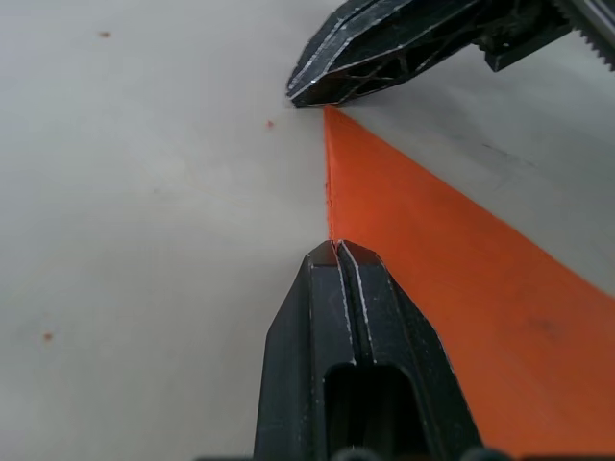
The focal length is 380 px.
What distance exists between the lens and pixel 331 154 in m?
0.121

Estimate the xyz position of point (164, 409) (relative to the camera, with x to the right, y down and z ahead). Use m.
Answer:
(-0.030, 0.038, 0.079)

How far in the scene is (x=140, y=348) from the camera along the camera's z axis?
3.36 inches

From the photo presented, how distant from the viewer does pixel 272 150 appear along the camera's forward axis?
0.120 metres

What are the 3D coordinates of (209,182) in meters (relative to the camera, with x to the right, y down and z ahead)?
(-0.029, -0.014, 0.111)

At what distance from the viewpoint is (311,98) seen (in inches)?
4.85

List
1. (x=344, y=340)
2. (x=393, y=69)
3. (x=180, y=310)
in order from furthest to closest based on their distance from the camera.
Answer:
(x=393, y=69) > (x=180, y=310) > (x=344, y=340)

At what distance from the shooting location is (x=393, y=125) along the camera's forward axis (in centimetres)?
13.1

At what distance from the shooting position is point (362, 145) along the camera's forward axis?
12.4 centimetres

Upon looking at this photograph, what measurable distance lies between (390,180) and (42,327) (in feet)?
0.328

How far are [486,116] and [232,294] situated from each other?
0.114 m

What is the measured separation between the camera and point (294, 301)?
71mm

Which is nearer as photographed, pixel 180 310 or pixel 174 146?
pixel 180 310

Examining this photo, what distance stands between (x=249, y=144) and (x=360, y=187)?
0.038 m

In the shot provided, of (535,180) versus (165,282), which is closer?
(165,282)

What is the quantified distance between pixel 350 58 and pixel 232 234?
6.1 cm

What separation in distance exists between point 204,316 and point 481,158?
0.104 m

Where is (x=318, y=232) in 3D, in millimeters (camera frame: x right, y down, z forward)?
(3, 1, 105)

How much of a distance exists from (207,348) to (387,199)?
0.065 m

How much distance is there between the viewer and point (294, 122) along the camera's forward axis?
0.414ft

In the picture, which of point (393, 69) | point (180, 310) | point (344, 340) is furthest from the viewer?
point (393, 69)

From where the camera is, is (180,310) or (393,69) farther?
(393,69)

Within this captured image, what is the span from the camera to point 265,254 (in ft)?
0.330
